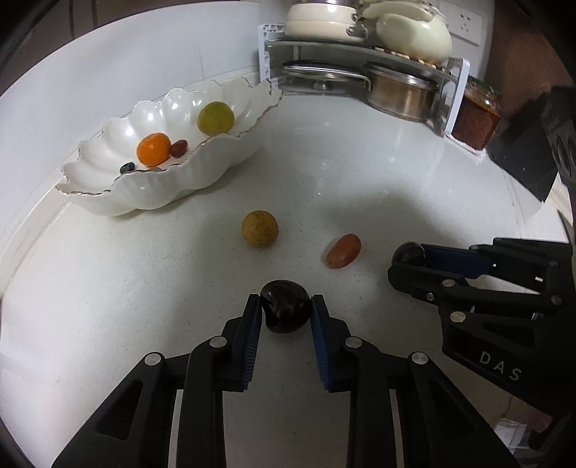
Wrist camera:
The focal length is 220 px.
So how far away from us is the white counter at pixel 360,172 in this picture (inches)? No need to be exact.
9 in
So how far away from us is the bowl at pixel 119,130 in this picture (inches)? No need to be exact.
9 in
So how far away from us is point 191,216 in this picture (inches)? No need to be exact.
7 in
So how far away from us is point 243,282 in this picture (inches)? No need to be exact.
6 in
So how far away from us is point 416,404 in this picture (inches)? No need to be exact.
2 in
So how far away from us is point 468,234 in this picture (inches)? No need to be exact.
7 in
